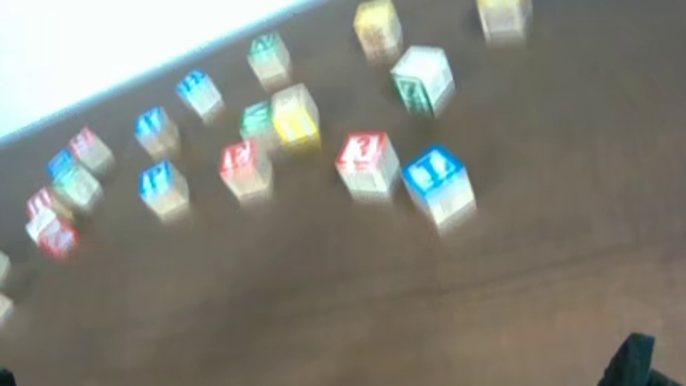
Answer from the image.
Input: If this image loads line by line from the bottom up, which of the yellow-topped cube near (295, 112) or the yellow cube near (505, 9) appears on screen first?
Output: the yellow-topped cube
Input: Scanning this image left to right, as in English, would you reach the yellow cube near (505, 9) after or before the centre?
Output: after
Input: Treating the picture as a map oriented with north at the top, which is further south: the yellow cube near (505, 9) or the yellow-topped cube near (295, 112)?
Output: the yellow-topped cube
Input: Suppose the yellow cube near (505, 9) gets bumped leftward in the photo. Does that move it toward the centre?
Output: yes
